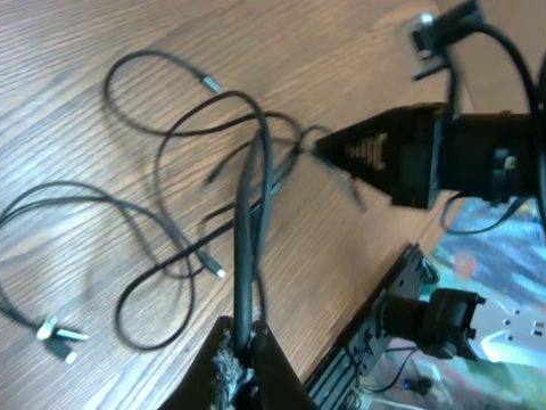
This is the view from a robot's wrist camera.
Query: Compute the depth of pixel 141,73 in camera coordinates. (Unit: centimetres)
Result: It's roughly 40.4cm from the lens.
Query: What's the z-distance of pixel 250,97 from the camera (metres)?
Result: That's 0.495m.
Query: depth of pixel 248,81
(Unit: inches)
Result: It's roughly 19.5in from the lens.
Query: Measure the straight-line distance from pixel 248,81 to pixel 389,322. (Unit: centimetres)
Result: About 40.5cm, straight-line.
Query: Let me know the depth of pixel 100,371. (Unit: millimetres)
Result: 359mm.
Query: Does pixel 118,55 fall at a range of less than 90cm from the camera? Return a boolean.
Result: true
